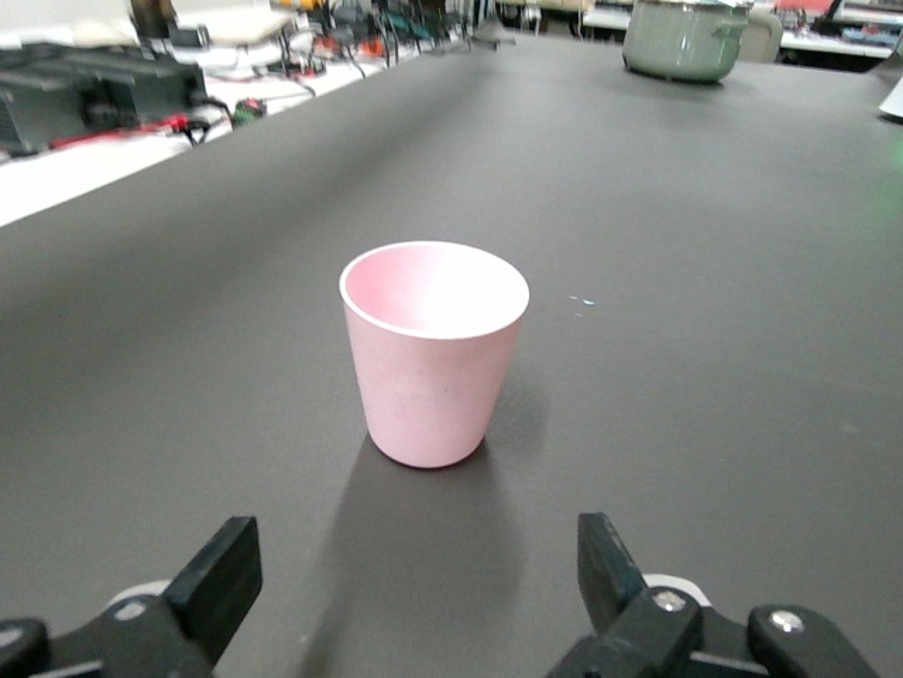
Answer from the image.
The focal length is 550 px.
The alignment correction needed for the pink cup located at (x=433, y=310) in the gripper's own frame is 0.1 centimetres left and 7.0 centimetres up.
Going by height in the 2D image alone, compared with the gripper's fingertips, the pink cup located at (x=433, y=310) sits higher.
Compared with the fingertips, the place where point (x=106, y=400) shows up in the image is higher.
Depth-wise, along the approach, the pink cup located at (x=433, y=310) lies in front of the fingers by 10.7 centimetres.
